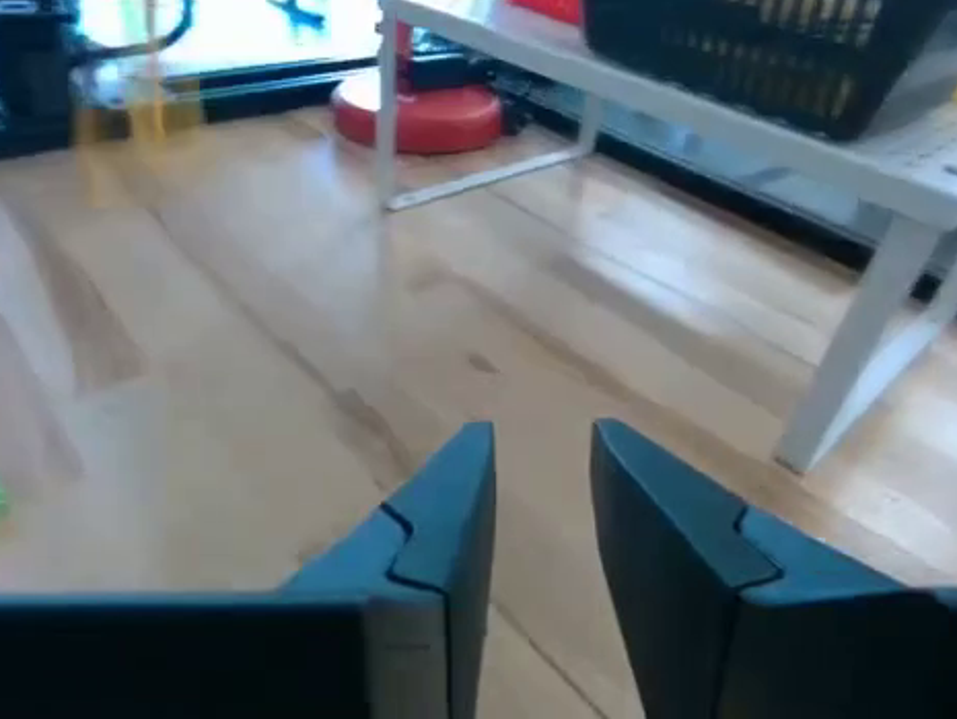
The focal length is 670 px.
Input: Which horizontal and vertical shift centers the end effector on the white rack located at (951, 163), in cm? Reply in plain English.
Output: The offset is 14.7 centimeters to the right and 3.4 centimeters up.
Input: Report the depth value at the white rack located at (951, 163). I need it in cm. Reply in plain English.
Output: Estimated at 22.9 centimeters.
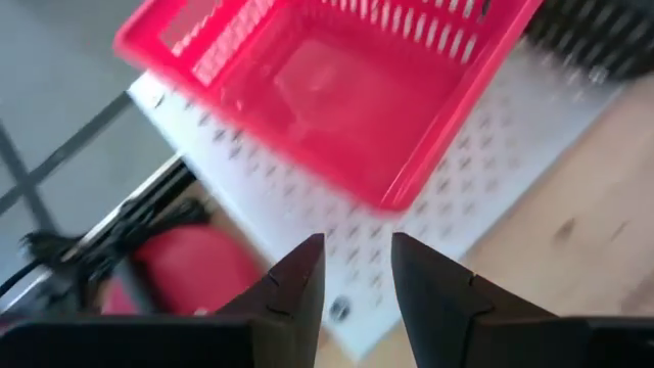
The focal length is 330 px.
Input: Report the depth value at the white rack located at (449, 221). I need it in cm. Reply in plain English.
Output: Estimated at 15.6 centimeters.
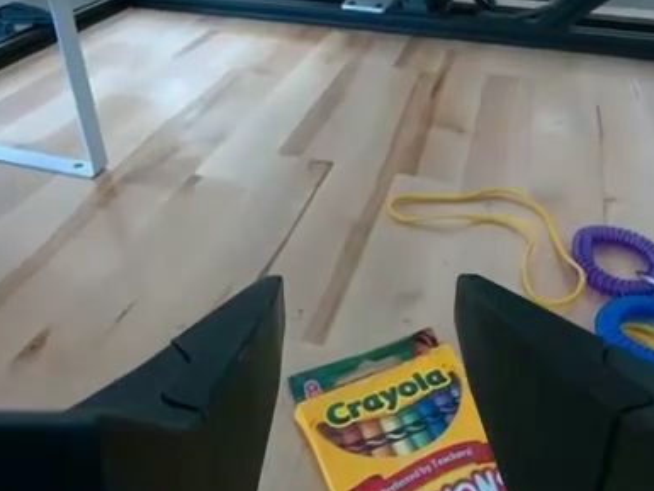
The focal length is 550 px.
Input: Report the depth value at the purple coil located at (622, 255). I need it in cm. Reply in plain English.
Output: Estimated at 29.7 centimeters.
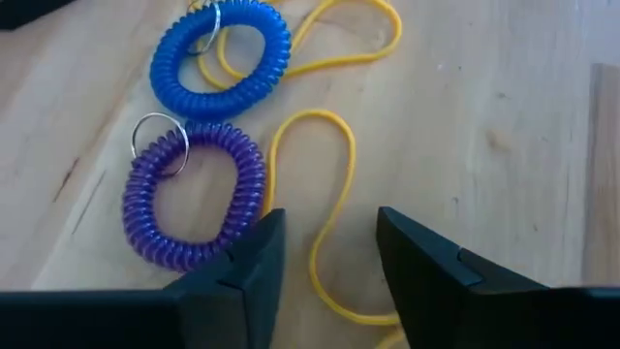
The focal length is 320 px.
Input: Report the depth value at the purple coil located at (194, 198). I need it in cm. Reply in plain English.
Output: Estimated at 10.0 centimeters.
